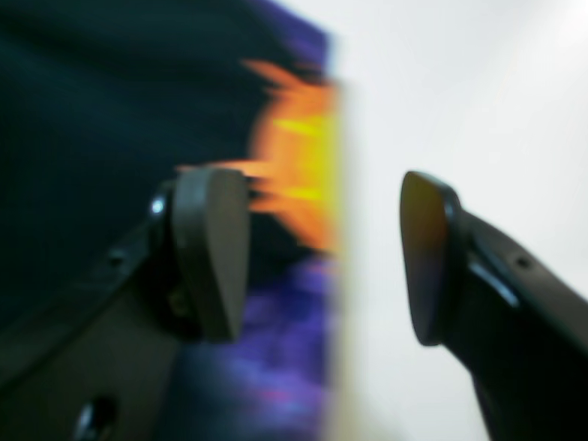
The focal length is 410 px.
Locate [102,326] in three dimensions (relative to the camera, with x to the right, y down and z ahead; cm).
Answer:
(-3.1, 1.8, 7.0)

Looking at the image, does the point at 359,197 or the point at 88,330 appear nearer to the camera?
the point at 88,330

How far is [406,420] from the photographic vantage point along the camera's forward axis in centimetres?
16.3

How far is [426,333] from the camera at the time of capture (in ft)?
0.305

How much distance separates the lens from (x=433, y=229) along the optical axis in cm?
9.1

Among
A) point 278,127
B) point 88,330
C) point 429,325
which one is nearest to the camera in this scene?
point 88,330

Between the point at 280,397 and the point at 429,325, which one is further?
the point at 280,397

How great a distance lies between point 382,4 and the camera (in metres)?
0.255

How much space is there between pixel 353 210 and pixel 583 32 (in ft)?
0.598

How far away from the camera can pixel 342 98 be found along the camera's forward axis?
228 millimetres

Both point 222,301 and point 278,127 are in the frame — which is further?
point 278,127

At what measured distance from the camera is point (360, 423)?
164mm

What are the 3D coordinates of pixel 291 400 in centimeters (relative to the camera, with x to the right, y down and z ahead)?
(-0.1, 7.4, 16.8)

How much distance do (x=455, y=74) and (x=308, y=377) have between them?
7.14 inches

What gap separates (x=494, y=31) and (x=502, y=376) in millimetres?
235

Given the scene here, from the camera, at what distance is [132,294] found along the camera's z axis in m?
0.078

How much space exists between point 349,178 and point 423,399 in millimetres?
107

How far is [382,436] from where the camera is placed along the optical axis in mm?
161

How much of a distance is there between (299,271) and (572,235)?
0.432 ft

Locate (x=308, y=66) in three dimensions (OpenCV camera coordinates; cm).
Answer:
(0.9, -8.7, 23.5)

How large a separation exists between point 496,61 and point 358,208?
0.125 metres

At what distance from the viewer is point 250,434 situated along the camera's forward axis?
0.164 meters

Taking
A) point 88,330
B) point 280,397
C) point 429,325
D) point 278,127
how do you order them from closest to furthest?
1. point 88,330
2. point 429,325
3. point 280,397
4. point 278,127
